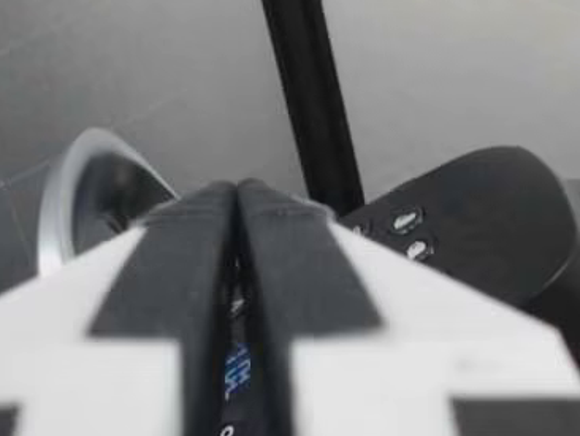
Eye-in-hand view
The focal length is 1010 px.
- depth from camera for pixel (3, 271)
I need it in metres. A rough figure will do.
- 0.40 m
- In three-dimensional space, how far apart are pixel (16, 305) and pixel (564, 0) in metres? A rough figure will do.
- 0.54 m
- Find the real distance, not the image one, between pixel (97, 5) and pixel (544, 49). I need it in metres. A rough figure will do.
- 0.28 m
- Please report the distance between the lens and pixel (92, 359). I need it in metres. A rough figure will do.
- 0.07 m
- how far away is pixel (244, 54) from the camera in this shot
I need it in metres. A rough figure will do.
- 0.45 m
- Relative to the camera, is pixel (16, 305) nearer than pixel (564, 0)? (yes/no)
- yes
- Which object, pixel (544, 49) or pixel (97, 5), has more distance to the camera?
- pixel (544, 49)
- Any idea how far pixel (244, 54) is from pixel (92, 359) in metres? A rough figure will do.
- 0.39 m
